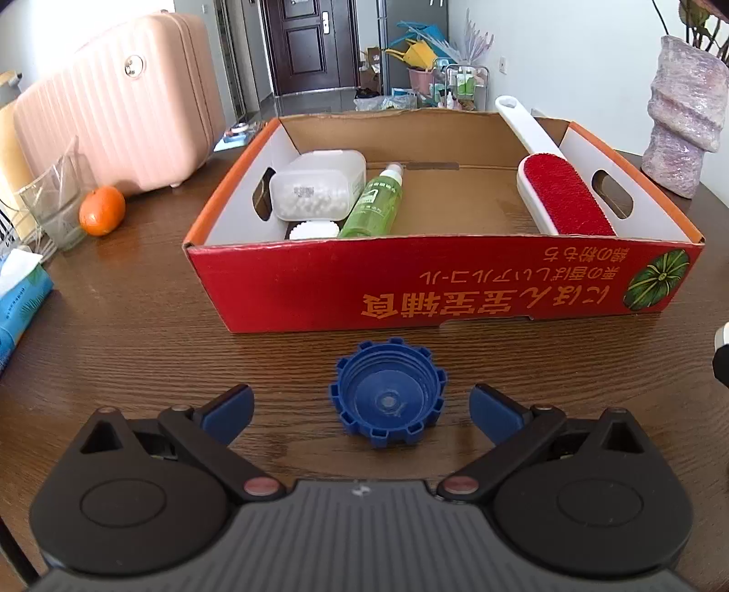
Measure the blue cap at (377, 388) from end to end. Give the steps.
Actual span: about 5.2 cm
Opposite edges: (337, 372), (440, 413)
Span in pixels = sqrt((440 - 337)^2 + (413 - 372)^2) = 111 px
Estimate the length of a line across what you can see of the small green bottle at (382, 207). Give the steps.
Actual span: about 3.0 cm
Opposite edges: (360, 195), (395, 215)
Span in pixels = sqrt((395 - 360)^2 + (215 - 195)^2) = 40 px
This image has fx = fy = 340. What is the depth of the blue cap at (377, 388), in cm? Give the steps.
Depth = focal length * actual span / span in pixels = 340 * 5.2 / 111 = 15.9 cm
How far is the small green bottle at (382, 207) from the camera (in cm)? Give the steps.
Depth = focal length * actual span / span in pixels = 340 * 3.0 / 40 = 25.5 cm
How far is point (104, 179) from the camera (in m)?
0.34
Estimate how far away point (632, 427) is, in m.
0.07
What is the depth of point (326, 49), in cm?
346.6
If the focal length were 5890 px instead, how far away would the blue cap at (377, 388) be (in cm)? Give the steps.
Depth = focal length * actual span / span in pixels = 5890 * 5.2 / 111 = 275.9 cm
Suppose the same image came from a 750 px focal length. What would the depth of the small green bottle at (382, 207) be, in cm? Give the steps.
Depth = focal length * actual span / span in pixels = 750 * 3.0 / 40 = 56.2 cm
